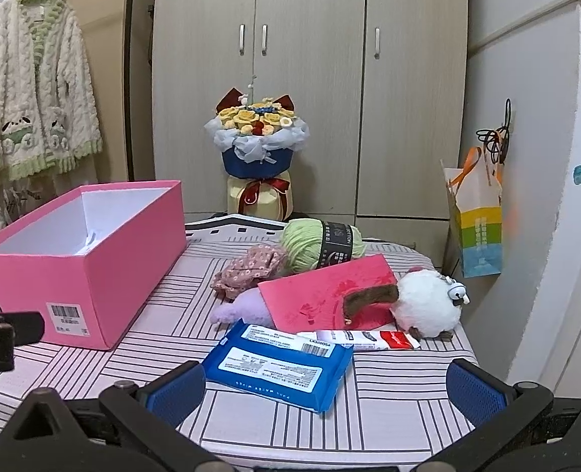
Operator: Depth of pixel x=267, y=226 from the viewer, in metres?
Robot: 0.736 m
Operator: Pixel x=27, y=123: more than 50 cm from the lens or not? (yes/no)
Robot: yes
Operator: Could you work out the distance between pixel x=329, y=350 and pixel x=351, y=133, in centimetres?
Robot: 98.4 cm
